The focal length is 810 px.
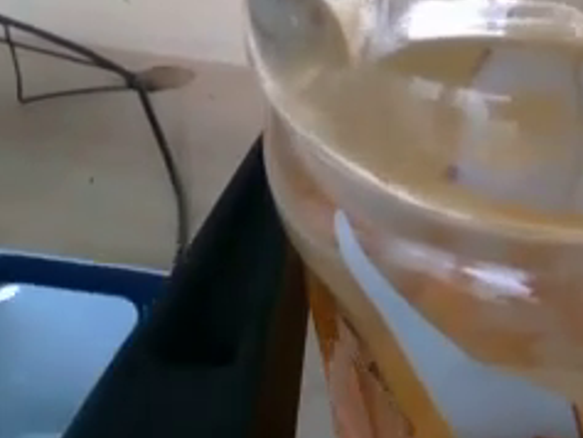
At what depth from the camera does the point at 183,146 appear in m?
0.550

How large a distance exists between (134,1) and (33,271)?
14.20 inches

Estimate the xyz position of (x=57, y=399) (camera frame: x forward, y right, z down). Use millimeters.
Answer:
(279, -72, 57)

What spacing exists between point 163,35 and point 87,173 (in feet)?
0.486

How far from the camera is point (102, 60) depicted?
2.176ft

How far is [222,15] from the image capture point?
59.5 centimetres

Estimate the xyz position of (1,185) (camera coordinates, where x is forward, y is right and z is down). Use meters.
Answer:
(0.536, -0.175, -0.022)

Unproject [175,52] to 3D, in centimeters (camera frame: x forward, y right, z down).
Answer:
(63.3, -8.6, -12.7)

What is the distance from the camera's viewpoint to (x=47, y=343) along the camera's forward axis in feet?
0.973

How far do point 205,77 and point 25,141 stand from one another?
5.14 inches

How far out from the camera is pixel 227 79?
2.012 ft

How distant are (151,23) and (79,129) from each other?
106 millimetres

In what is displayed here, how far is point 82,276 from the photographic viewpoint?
1.023 ft

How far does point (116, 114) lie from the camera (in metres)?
0.594

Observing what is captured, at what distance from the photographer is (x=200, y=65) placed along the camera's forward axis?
627mm

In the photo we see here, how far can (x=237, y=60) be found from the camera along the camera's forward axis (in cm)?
61.9
